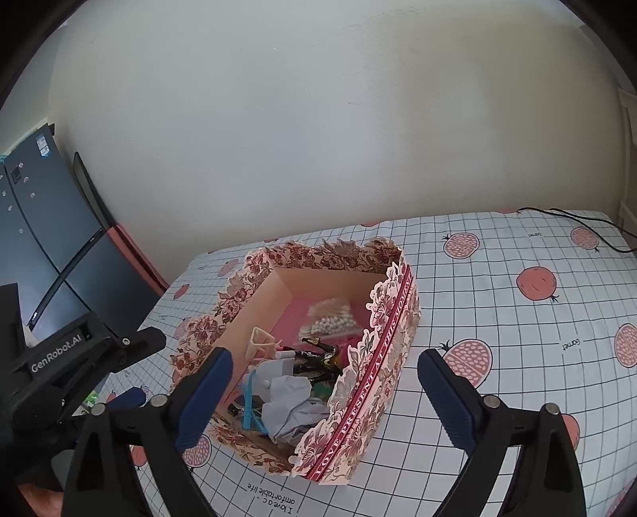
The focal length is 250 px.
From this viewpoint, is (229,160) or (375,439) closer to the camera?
(375,439)

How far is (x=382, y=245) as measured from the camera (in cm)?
24.7

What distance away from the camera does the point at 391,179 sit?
1.475ft

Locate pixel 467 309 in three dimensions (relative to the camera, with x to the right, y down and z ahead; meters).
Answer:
(0.189, 0.050, 0.266)

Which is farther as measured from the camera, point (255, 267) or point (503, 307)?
point (255, 267)

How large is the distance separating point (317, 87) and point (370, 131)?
0.131 metres

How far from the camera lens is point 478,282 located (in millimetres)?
284

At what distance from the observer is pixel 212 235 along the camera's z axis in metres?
0.735

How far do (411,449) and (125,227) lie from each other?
1331 millimetres

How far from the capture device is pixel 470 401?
0.198 ft

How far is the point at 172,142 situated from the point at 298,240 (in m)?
0.464

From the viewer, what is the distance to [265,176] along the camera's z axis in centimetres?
53.4

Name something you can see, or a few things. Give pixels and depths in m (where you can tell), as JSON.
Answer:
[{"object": "cream hair clip", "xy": [263, 342], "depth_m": 0.348}, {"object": "black cable", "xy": [579, 220]}, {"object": "blue cable tie", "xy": [249, 401]}]

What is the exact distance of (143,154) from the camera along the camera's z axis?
22.86 inches

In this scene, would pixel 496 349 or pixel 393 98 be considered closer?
pixel 496 349

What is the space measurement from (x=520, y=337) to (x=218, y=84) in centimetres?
69.4

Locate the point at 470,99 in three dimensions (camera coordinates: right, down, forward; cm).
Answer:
(26.7, -29.9, 28.6)

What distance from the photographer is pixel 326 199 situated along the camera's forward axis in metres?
0.528
